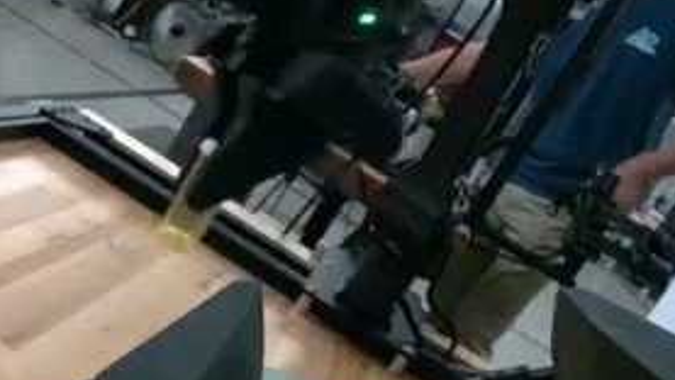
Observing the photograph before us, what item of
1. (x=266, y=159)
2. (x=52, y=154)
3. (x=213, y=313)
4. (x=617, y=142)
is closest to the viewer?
(x=213, y=313)

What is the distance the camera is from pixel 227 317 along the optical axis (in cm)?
9.3

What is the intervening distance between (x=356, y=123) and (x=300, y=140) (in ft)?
0.177

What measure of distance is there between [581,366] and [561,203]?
191.8 centimetres

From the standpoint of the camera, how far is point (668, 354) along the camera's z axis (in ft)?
0.274

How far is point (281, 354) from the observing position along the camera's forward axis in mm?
656

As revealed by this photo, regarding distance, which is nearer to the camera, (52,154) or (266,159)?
(266,159)

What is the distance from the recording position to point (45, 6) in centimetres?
484.7

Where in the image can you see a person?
(661, 66)

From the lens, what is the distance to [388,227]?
29.61 inches

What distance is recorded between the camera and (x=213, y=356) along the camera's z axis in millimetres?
81

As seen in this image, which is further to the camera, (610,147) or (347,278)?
(610,147)

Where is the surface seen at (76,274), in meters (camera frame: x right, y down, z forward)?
(-0.192, 0.062, 0.583)

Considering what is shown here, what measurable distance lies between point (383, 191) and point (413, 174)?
0.110 ft

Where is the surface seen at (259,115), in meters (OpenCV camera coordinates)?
(-0.041, -0.039, 0.414)

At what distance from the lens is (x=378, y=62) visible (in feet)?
1.431

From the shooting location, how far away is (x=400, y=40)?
435mm

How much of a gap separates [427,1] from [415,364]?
0.434 meters
